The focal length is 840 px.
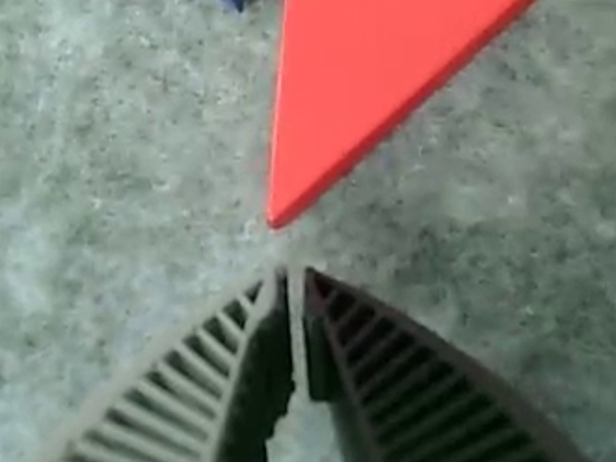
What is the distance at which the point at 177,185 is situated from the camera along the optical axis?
164 millimetres

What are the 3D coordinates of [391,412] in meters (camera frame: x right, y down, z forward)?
(0.010, 0.021, 0.098)

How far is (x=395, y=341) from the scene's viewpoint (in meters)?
0.110

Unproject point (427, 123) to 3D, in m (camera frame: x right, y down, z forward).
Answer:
(0.022, -0.020, 0.154)

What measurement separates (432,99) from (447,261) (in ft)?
0.100

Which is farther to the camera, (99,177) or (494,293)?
(99,177)

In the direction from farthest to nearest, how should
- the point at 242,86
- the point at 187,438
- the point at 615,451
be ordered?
the point at 242,86, the point at 615,451, the point at 187,438

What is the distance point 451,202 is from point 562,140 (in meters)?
0.023

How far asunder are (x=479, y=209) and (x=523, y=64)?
0.094 feet

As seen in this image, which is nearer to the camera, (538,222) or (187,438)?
(187,438)

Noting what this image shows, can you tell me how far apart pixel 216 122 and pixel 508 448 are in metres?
0.095

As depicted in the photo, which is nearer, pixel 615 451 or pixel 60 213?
pixel 615 451

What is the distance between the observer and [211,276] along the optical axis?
0.160 meters

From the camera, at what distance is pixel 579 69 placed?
0.150m

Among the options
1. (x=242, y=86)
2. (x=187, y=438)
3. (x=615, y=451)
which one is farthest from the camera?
(x=242, y=86)

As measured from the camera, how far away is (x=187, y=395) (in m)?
0.103

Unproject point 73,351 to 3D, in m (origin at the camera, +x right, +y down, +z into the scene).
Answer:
(-0.044, 0.022, 0.164)

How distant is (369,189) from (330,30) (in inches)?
1.18

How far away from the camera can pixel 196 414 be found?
0.101 metres

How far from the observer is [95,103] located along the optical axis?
171 mm

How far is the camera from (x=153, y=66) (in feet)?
0.557

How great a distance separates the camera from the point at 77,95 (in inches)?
6.79
